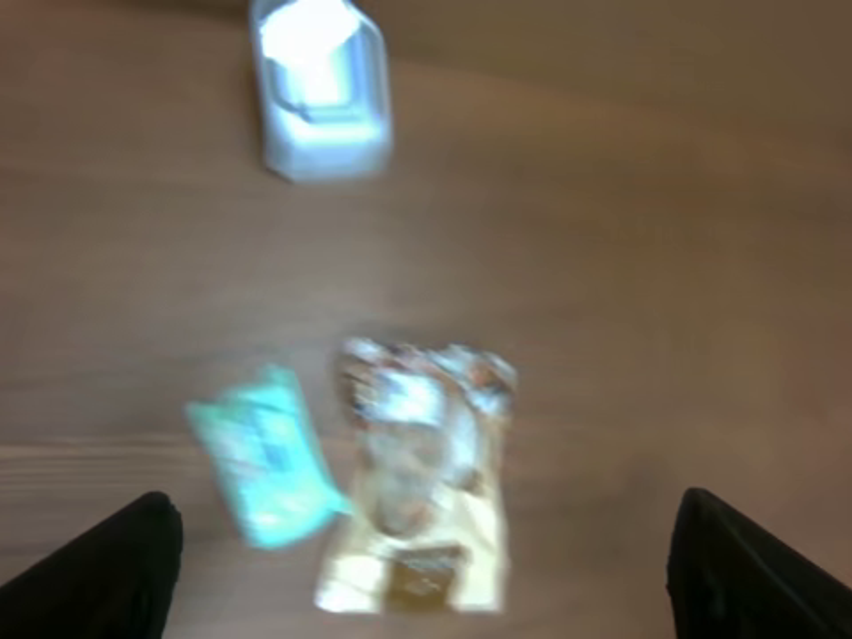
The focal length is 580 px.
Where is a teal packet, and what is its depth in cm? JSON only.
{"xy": [252, 425], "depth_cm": 44.6}
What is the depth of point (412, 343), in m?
0.531
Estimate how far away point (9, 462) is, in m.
0.412
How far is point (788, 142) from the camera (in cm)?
75.7
